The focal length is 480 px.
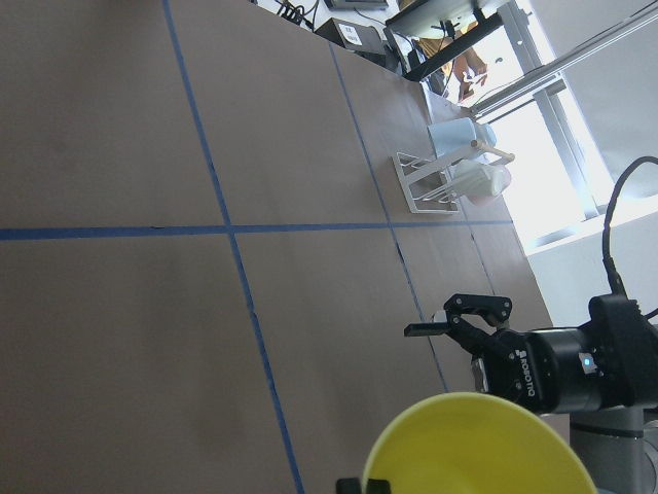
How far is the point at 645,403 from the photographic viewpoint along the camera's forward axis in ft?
1.23

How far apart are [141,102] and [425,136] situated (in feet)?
2.64

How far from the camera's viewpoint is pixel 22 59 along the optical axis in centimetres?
44.7

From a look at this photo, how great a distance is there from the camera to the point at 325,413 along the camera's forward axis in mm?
591

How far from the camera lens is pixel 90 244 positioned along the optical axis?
437 millimetres

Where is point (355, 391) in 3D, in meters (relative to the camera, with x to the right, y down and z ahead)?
(0.035, 0.192, 0.648)

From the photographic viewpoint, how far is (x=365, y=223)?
0.83m

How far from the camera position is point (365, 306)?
73.9cm

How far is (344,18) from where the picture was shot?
1.30 metres

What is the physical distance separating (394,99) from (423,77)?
0.34m

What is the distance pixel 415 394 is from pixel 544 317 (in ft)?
2.79

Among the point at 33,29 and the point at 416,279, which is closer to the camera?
the point at 33,29

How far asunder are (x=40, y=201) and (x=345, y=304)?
41.6cm

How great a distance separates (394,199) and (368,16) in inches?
31.40

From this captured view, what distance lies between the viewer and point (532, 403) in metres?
0.39

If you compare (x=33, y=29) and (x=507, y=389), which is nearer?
(x=507, y=389)

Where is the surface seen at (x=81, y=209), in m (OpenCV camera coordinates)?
(-0.229, -0.037, 0.441)

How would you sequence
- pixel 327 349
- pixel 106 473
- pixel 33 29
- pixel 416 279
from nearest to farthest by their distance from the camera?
pixel 106 473 < pixel 33 29 < pixel 327 349 < pixel 416 279

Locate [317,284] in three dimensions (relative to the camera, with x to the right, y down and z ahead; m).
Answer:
(-0.017, 0.048, 0.666)

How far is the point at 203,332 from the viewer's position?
49.6 centimetres

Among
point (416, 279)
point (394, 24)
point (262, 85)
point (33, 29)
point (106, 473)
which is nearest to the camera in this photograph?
point (106, 473)

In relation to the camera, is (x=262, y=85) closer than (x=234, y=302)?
No

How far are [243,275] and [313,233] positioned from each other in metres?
0.17
